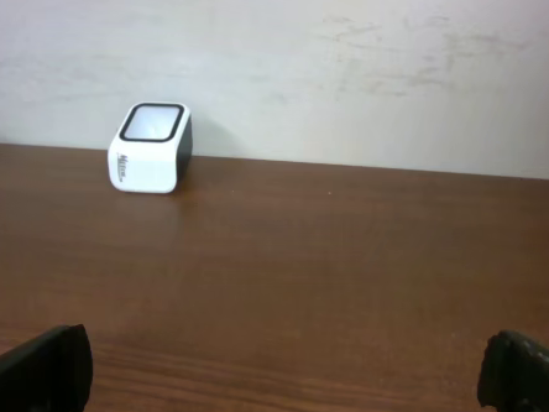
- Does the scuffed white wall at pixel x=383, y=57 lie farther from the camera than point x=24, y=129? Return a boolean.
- False
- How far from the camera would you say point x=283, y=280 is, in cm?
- About 38.2 centimetres.
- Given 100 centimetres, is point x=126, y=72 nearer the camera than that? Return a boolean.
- True
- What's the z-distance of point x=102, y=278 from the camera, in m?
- Looks like 0.381 metres.
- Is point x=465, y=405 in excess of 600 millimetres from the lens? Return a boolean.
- False
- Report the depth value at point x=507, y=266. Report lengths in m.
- It's 0.406 metres away.
